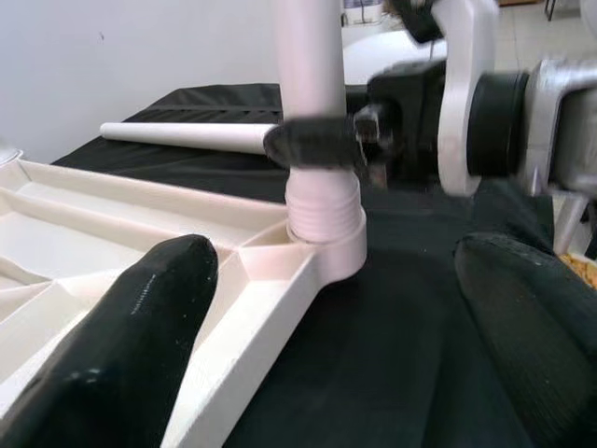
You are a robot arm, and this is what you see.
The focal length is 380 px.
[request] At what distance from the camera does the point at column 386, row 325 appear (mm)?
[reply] 216 mm
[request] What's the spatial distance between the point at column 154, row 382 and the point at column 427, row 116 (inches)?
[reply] 5 in
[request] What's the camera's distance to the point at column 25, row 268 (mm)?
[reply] 277 mm
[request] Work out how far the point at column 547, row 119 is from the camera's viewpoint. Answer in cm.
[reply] 13 cm
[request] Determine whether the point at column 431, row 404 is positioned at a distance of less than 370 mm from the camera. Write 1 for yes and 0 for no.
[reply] 1
